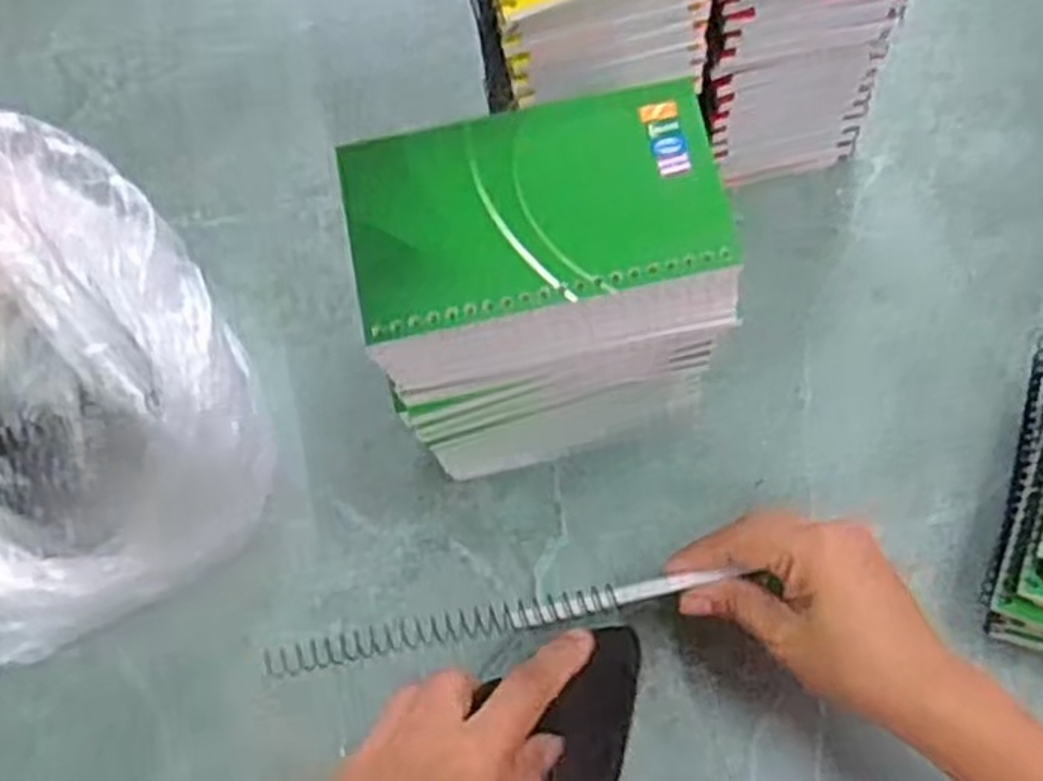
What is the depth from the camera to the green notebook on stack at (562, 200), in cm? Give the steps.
Edges: (349, 249), (717, 167)
Real size across the view ≈ 13.2 cm
Size in pixels = sqrt((717 - 349)^2 + (249 - 167)^2) = 377 px
Focal length ≈ 990 px
Distance = focal length * real size / size in pixels = 990 * 13.2 / 377 = 34.7 cm
